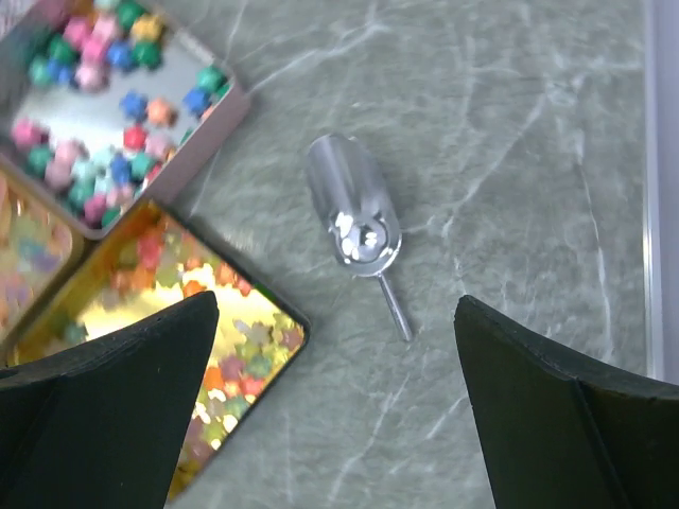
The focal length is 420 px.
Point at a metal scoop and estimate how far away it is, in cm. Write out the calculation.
Location: (352, 202)
Edges: (334, 249), (399, 227)
Apparent size = √((399 − 334)² + (249 − 227)²) = 69 px
Real size ≈ 5.5 cm
Distance from the camera = focal length × real size / apparent size = 420 × 5.5 / 69 = 33.5 cm
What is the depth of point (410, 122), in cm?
37.7
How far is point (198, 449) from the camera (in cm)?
34.8
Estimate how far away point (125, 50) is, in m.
0.362
